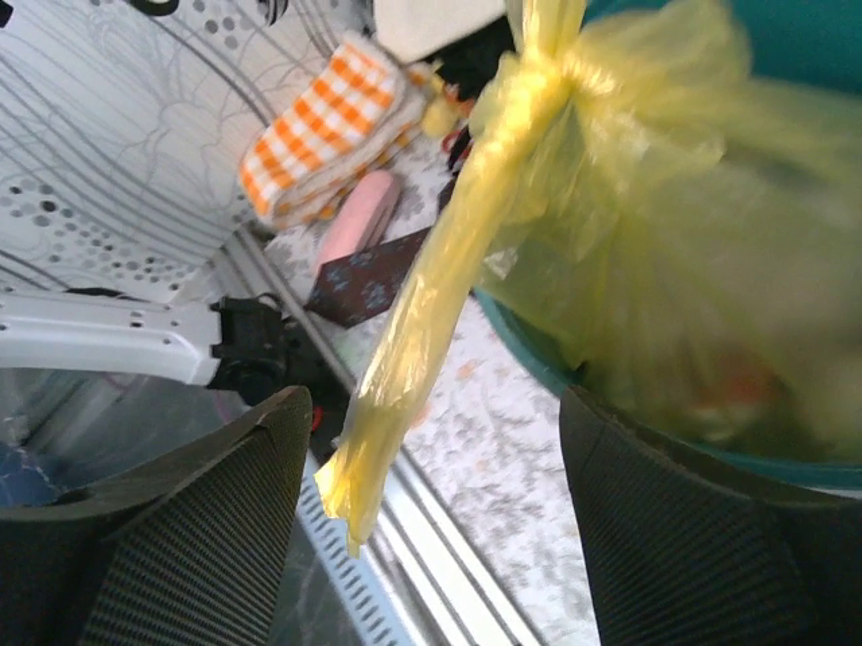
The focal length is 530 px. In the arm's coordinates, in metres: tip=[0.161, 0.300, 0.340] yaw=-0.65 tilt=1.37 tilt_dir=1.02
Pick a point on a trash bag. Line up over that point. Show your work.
Trash bag: at (614, 151)
Going straight down, the gripper lands at: (432, 394)
Error right in the picture ~ 0.061 m
Error up in the picture ~ 0.069 m
Picture right, in the arm's axes = (cos(yaw), sin(yaw)) = (cos(-0.65), sin(-0.65)) = (0.796, -0.605)
Picture up, in the arm's axes = (-sin(yaw), cos(yaw)) = (0.605, 0.796)
Move = error right * picture right + error up * picture up = 0.061 * (0.796, -0.605) + 0.069 * (0.605, 0.796) = (0.090, 0.018) m
Goal = tip + move = (0.161, 0.300) + (0.090, 0.018) = (0.251, 0.318) m
Distance to move = sqrt(0.090**2 + 0.018**2) = 0.092 m
Lined up before moving (within 0.02 m)? 0.092 >= 0.02, so no
